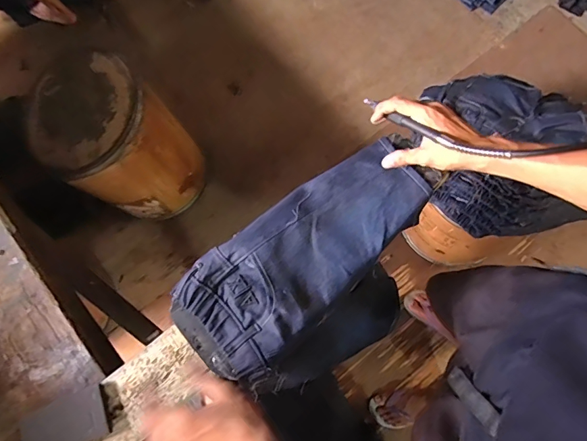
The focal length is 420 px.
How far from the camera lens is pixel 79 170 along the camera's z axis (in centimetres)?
119.0

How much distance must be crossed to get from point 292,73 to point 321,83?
0.451 feet

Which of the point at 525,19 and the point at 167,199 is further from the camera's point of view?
the point at 525,19

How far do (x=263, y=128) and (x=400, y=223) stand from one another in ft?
4.14

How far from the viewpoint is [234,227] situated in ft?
5.46

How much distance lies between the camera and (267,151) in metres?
1.74

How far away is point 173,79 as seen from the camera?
199.7 cm

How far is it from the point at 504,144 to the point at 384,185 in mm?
180

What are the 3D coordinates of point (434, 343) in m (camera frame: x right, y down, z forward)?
(0.478, 0.415, 1.380)

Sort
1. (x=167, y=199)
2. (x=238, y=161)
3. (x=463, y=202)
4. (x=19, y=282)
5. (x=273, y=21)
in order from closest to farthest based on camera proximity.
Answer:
1. (x=19, y=282)
2. (x=463, y=202)
3. (x=167, y=199)
4. (x=238, y=161)
5. (x=273, y=21)

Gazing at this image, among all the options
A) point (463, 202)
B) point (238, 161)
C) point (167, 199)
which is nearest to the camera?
point (463, 202)

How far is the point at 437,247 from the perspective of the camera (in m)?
1.34

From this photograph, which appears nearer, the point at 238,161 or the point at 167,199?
the point at 167,199

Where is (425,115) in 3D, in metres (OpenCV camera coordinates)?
(0.174, -0.139, 0.540)

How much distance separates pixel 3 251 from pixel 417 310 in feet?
3.80

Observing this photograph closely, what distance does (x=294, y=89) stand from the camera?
70.85 inches

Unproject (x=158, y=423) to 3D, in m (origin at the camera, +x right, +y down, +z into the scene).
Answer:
(-0.151, 0.228, 0.489)

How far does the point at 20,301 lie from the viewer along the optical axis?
0.68 meters

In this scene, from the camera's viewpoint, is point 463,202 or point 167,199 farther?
point 167,199

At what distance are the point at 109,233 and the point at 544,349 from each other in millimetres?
1683

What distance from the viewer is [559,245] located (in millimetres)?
1479

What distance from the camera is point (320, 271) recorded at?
0.59m

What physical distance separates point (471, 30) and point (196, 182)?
140.0 centimetres
